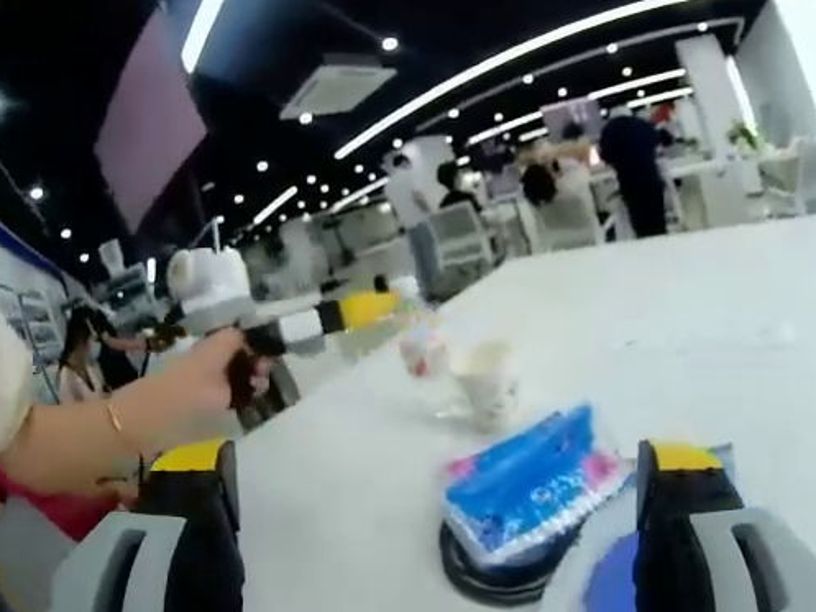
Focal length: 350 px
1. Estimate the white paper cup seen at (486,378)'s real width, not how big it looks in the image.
2.1 inches.
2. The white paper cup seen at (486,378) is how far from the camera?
13.0 inches.
